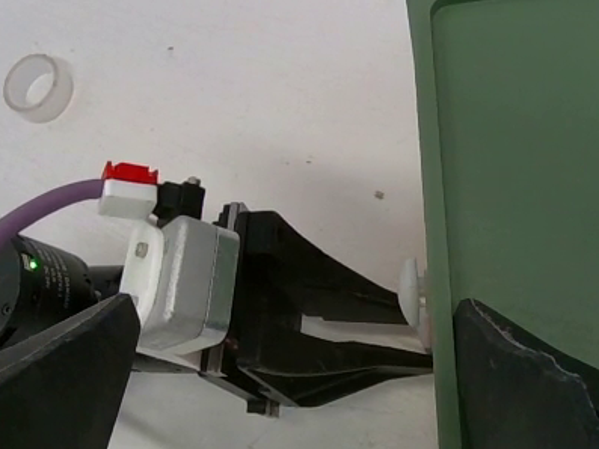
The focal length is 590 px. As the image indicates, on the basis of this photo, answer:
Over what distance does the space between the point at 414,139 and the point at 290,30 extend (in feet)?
0.428

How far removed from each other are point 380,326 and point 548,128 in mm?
226

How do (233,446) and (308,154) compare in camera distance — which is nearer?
(233,446)

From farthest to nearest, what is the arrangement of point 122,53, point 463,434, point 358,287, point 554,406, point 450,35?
point 122,53 → point 358,287 → point 450,35 → point 463,434 → point 554,406

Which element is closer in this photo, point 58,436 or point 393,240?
point 58,436

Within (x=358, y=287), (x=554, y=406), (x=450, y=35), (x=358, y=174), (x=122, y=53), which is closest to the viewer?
(x=554, y=406)

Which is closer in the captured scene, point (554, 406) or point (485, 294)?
point (554, 406)

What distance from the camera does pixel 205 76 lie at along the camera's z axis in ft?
1.487

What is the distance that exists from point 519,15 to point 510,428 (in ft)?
0.394

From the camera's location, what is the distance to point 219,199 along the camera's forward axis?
16.53 inches

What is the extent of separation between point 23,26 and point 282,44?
234 mm

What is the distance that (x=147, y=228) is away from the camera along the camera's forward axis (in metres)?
0.210

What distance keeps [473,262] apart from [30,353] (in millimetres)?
107

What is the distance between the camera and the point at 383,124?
1.335 ft

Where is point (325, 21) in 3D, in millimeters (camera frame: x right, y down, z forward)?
(19, -150, 442)

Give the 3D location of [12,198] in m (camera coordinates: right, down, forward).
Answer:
(-0.221, -0.020, 0.463)

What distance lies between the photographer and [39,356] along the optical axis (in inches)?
3.99

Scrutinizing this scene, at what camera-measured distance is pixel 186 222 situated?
20.4 centimetres

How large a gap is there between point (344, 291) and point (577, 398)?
0.690 feet

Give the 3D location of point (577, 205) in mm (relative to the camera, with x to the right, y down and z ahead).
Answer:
(73, -5, 153)

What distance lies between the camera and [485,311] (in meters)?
0.133

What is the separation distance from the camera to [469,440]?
0.451 feet

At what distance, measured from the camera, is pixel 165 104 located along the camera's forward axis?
0.454 metres
